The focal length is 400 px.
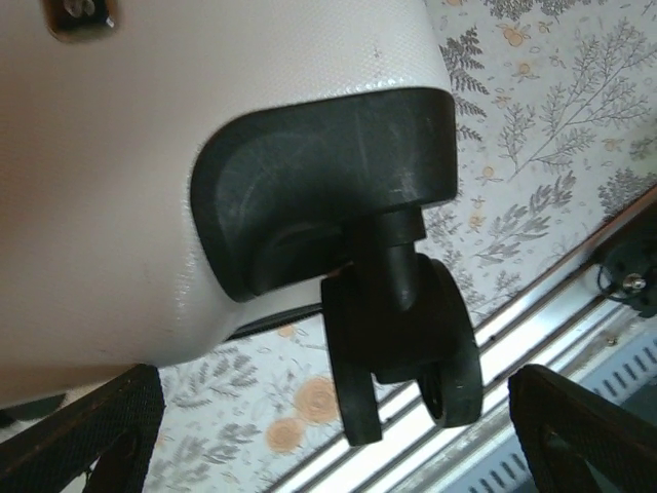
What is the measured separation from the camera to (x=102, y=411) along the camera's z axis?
7.2 cm

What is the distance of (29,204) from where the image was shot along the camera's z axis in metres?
0.079

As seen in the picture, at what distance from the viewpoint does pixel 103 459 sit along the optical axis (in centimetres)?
8.1

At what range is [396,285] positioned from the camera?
9.6 centimetres

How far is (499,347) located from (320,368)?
14.7cm

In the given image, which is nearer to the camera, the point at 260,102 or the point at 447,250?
the point at 260,102

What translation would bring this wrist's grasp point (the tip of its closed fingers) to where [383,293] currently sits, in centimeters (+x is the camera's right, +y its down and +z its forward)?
(1.1, -2.1, 0.1)

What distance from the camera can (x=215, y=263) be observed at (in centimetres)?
8.4

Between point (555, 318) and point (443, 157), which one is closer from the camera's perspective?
point (443, 157)

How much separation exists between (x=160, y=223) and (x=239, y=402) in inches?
10.84

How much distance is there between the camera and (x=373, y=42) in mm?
80

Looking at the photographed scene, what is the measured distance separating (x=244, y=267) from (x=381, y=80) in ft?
0.157

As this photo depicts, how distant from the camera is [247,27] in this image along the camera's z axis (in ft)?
0.256

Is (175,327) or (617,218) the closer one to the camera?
(175,327)

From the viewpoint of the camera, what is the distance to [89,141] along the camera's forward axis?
0.079 metres

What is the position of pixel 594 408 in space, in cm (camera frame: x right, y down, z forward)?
(4.5, 2.7, 6.7)

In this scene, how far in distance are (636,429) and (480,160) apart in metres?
0.288

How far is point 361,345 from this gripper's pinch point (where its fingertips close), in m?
0.012

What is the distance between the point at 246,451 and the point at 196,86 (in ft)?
1.040

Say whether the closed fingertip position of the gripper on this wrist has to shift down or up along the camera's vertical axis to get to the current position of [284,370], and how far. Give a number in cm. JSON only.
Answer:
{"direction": "down", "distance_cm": 6.7}

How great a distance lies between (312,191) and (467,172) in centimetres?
26.8

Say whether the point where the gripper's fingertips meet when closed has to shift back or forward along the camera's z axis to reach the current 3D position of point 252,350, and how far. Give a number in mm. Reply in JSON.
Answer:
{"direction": "forward", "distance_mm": 223}

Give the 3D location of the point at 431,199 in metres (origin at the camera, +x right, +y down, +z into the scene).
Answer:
(0.022, -0.010, 0.087)

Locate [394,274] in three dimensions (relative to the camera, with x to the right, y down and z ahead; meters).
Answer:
(0.015, 0.007, 0.095)

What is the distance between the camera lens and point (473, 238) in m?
0.324
